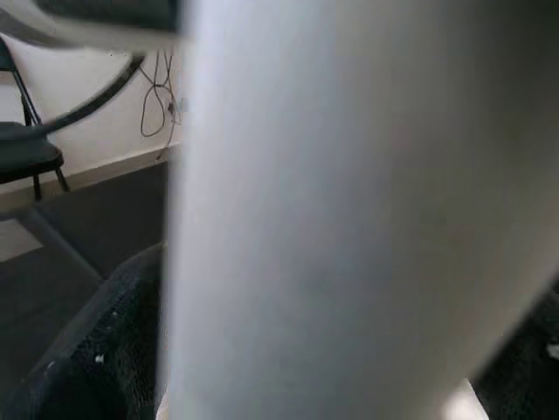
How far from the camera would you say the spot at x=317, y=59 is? That's 48 mm.
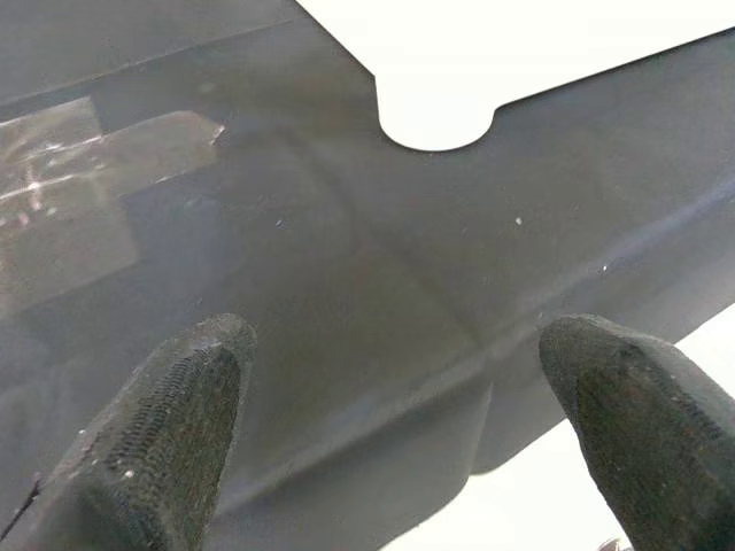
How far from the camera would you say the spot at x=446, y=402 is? That's 158 mm.
